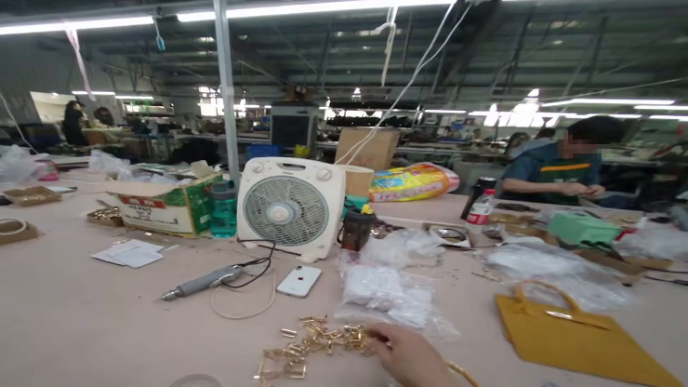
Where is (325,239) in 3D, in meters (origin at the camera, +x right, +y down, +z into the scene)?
(-0.053, 0.172, 0.807)

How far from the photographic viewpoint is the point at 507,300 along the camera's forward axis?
71.8 cm

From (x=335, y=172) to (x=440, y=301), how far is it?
1.541ft

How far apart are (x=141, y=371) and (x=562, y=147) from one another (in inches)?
108.08

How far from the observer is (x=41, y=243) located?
2.390ft

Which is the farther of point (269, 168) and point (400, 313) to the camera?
point (269, 168)

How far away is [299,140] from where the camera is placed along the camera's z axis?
16.393 ft

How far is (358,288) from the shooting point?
2.028 ft

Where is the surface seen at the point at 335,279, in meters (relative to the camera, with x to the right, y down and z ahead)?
(-0.021, 0.294, 0.724)

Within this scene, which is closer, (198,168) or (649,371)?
(649,371)

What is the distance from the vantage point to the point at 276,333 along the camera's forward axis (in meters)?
0.489

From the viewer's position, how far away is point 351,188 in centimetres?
129.7

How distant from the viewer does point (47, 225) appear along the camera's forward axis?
2.805ft

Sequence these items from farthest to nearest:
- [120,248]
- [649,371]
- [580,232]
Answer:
[580,232] > [120,248] > [649,371]

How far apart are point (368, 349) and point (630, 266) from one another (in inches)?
38.18

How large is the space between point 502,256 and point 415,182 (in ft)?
2.859

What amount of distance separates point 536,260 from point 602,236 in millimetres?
320

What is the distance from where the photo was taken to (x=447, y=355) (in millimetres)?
489

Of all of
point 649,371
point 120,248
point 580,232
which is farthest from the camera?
point 580,232

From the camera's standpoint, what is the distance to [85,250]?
71.7 centimetres

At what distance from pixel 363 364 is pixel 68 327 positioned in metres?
0.562

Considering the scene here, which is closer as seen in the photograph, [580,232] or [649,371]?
[649,371]

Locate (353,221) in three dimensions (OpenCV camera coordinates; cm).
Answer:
(2.3, 10.4, 80.3)
